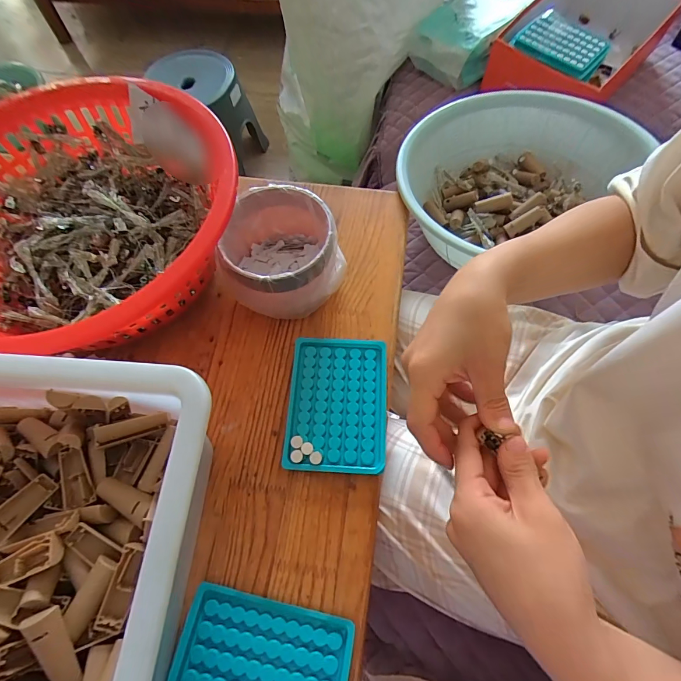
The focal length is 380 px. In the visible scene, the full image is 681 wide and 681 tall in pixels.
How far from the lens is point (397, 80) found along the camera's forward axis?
0.756 meters

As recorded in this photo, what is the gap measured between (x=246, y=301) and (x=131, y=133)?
26.3cm

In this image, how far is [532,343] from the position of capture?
41.0 cm

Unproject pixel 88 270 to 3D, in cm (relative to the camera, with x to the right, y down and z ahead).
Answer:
(-25.5, -7.1, 38.2)

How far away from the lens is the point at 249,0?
4.555 feet

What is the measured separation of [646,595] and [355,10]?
32.88 inches

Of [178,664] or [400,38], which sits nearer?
[178,664]

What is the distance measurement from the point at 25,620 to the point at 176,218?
1.136ft

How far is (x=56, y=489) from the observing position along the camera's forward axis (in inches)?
10.99

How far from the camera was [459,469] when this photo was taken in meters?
0.232

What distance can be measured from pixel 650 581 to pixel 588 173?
1.714 feet

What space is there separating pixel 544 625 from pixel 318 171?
1066 mm

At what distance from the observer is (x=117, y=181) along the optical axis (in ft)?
1.388

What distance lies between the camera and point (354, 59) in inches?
27.05

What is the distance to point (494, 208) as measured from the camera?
21.06 inches

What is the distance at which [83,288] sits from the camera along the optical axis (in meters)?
0.359

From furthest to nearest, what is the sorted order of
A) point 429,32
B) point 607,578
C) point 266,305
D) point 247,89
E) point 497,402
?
point 247,89, point 429,32, point 266,305, point 607,578, point 497,402

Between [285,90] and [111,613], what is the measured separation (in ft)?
3.553

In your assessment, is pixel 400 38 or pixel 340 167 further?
pixel 340 167

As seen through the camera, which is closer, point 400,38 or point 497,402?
point 497,402

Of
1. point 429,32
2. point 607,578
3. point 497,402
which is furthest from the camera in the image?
point 429,32

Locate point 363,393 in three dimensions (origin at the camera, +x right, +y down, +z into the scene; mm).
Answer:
(23, 53, 378)

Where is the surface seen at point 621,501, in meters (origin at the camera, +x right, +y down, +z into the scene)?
(0.206, 0.118, 0.277)
